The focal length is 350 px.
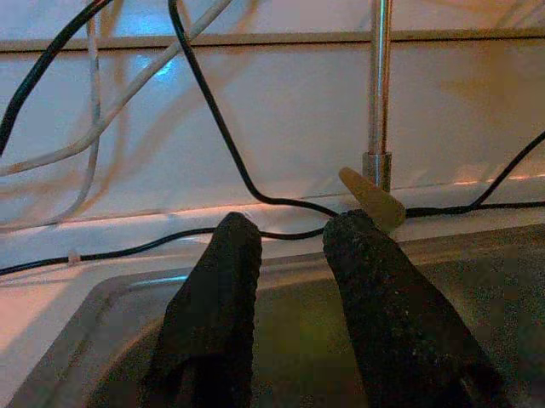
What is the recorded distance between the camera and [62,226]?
1.061 ft

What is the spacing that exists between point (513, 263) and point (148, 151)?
346 mm

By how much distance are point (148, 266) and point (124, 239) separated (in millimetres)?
47

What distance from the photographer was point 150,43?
0.934ft

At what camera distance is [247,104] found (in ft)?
1.041

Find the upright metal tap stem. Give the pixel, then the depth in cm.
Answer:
(377, 93), 29.9 cm

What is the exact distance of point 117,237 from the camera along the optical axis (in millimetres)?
331

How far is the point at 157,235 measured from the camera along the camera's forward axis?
339mm

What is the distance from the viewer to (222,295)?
0.219 feet

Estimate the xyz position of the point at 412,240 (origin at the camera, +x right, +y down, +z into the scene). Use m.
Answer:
(0.134, 0.039, 0.327)

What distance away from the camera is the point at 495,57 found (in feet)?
1.177

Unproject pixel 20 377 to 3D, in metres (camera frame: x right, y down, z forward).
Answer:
(-0.139, 0.098, 0.189)

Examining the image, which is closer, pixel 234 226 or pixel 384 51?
pixel 234 226

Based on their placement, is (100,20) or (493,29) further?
(493,29)

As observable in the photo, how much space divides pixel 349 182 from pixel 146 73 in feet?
0.579

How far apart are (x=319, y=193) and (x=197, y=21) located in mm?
192

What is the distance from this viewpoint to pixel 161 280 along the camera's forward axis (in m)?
0.280
